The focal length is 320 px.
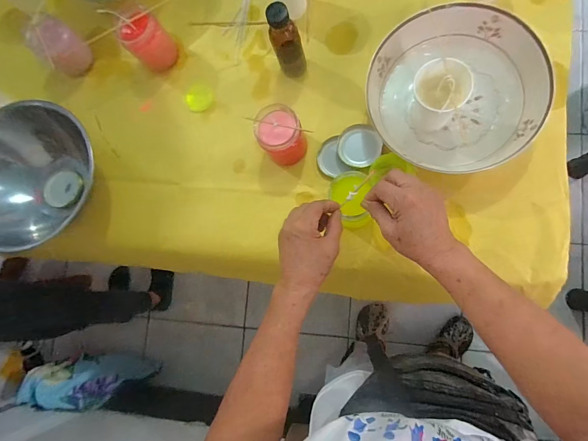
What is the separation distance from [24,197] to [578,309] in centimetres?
140.1

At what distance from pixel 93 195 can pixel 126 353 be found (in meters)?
0.786

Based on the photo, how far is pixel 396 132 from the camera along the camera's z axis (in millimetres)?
485

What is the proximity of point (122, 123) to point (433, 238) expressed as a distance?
0.535 meters

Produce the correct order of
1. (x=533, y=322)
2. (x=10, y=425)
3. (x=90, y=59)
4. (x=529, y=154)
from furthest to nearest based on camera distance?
(x=10, y=425) > (x=90, y=59) > (x=529, y=154) > (x=533, y=322)

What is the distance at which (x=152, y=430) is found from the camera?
83.8 centimetres

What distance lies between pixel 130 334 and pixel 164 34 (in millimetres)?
1045

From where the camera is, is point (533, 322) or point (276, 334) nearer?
point (533, 322)

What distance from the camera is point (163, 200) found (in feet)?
1.846

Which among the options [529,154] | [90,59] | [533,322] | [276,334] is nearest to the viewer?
[533,322]

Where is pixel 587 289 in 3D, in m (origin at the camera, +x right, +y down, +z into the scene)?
(0.930, 0.218, 0.947)

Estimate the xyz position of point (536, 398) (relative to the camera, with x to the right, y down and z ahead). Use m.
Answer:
(0.224, 0.164, 0.275)

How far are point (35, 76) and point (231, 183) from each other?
473 millimetres

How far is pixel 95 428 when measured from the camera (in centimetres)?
80.8

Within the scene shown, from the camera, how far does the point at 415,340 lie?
106.5cm

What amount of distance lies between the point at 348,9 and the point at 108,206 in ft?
1.691

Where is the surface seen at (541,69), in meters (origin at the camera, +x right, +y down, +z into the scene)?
(0.328, -0.199, 0.413)

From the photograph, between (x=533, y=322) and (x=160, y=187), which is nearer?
(x=533, y=322)

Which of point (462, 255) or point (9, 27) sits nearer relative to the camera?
point (462, 255)

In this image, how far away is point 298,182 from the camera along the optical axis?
52.9 centimetres

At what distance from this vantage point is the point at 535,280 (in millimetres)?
439

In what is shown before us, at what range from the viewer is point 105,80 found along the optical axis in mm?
594

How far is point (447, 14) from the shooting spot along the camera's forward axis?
1.517 feet
